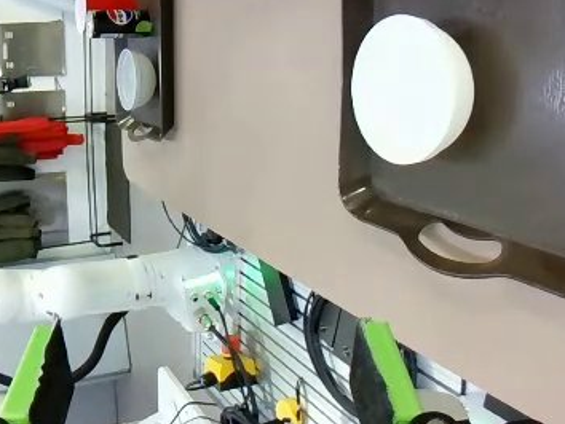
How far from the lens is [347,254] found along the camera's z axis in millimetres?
603

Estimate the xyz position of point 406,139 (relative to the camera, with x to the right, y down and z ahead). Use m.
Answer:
(0.093, -0.053, 0.424)

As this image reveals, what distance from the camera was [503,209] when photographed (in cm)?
42.2

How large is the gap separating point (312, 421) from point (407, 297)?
52.5 centimetres

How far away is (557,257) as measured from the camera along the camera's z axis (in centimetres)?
38.2

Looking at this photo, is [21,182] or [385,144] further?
[21,182]

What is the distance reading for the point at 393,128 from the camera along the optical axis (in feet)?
1.427

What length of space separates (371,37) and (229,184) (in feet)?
1.389

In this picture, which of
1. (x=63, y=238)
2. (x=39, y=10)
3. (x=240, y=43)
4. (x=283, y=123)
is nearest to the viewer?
(x=283, y=123)

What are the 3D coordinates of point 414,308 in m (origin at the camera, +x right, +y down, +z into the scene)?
(0.123, 0.089, 0.523)

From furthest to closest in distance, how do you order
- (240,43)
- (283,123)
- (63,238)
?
(63,238) → (240,43) → (283,123)

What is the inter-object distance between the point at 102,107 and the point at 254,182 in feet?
13.157

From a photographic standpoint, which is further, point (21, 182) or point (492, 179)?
point (21, 182)

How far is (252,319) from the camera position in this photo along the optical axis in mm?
1115

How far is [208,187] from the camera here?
0.888 metres

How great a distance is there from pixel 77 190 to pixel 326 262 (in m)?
4.241

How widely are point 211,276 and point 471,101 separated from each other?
83.0 centimetres

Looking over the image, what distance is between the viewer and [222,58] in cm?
79.3

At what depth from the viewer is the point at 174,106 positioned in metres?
0.972

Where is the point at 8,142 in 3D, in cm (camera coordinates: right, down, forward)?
(-204.4, -51.4, 398.3)

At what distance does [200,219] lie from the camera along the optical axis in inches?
36.50

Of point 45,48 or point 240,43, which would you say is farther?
point 45,48

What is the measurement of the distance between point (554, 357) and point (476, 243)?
11.1 centimetres
